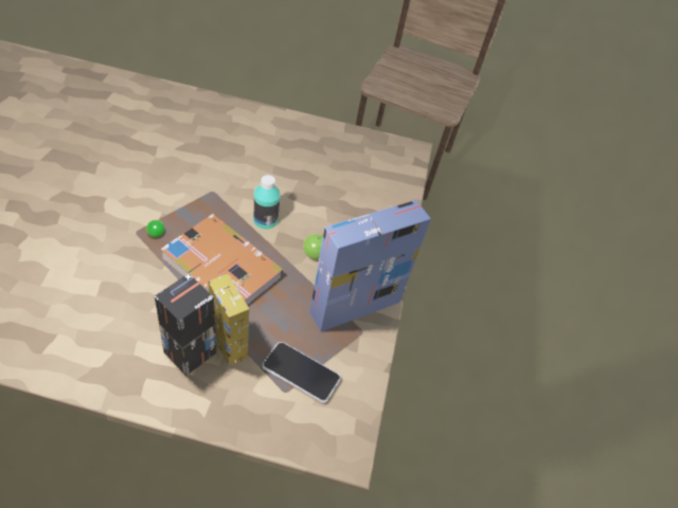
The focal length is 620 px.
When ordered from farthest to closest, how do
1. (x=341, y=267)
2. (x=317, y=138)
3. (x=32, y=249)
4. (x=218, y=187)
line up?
(x=317, y=138) > (x=218, y=187) > (x=32, y=249) > (x=341, y=267)

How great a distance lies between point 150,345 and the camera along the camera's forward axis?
1.213 m

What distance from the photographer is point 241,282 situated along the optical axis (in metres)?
1.299

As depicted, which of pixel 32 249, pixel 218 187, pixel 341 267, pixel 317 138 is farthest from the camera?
pixel 317 138

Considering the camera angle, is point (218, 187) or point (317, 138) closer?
point (218, 187)

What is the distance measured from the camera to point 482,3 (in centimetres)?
255.2

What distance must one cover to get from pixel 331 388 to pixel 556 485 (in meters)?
1.278

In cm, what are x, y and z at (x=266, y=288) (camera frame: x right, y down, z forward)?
(-15.8, 7.5, 133.2)

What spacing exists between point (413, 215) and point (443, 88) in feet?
5.510

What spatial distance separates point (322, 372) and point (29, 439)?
4.130 feet

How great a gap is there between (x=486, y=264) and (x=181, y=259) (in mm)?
1681

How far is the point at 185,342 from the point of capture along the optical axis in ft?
3.591

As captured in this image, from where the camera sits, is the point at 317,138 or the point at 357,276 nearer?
the point at 357,276

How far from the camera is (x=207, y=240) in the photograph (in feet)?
4.453

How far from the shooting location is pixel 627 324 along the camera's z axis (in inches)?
101.54

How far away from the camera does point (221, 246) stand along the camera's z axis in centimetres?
135.4

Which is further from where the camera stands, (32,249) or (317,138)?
(317,138)

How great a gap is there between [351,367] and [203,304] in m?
0.349

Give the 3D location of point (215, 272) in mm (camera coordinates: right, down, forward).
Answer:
(-264, 40, 1306)

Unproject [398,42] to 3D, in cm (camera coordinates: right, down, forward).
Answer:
(27.0, -95.9, 281.0)

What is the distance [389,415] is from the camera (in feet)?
7.130

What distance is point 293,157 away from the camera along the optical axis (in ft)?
5.304

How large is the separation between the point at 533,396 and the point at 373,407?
1303 millimetres
